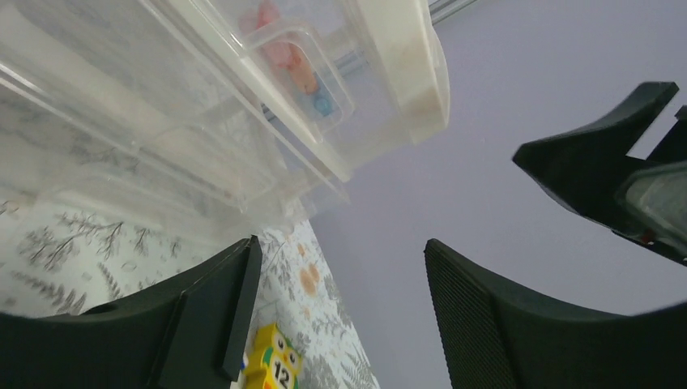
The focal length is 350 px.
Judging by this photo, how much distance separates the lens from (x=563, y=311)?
0.228 ft

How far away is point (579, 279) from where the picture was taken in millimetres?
558

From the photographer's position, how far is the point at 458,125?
63.1 cm

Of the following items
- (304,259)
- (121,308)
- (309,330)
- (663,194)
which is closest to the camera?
(121,308)

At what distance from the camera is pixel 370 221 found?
0.646m

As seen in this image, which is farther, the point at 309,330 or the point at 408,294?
the point at 408,294

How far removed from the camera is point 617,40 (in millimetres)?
589

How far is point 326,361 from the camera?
0.411 m

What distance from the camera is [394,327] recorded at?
613mm

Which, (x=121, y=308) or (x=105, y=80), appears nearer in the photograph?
(x=121, y=308)

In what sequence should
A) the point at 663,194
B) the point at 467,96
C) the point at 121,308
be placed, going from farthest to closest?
the point at 467,96, the point at 663,194, the point at 121,308

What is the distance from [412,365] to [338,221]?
28.4 centimetres

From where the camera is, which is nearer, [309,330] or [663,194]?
[663,194]

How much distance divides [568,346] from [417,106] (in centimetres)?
21.2

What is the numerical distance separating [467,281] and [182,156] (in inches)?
6.81

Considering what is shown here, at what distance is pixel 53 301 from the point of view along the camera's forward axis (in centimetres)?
17.1

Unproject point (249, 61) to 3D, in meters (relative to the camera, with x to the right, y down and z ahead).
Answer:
(-0.046, -0.066, 0.167)

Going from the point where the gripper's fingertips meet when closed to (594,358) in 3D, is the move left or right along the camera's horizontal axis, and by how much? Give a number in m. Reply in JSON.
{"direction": "right", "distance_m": 0.039}

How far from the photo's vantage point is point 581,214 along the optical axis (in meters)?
0.240

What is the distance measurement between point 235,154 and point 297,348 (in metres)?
0.234

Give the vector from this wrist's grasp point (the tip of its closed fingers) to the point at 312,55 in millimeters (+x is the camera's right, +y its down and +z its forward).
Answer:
(-15, -93, 32)

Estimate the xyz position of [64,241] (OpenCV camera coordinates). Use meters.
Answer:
(-0.155, 0.024, 0.190)

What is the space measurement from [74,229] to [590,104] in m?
0.714

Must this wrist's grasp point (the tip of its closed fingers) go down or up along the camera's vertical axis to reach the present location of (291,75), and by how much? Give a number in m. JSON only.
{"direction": "up", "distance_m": 0.085}

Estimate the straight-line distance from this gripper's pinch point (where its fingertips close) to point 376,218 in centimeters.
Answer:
49.9

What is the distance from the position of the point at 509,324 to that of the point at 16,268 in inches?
8.28

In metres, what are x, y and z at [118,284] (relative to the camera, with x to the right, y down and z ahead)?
(-0.137, 0.052, 0.208)
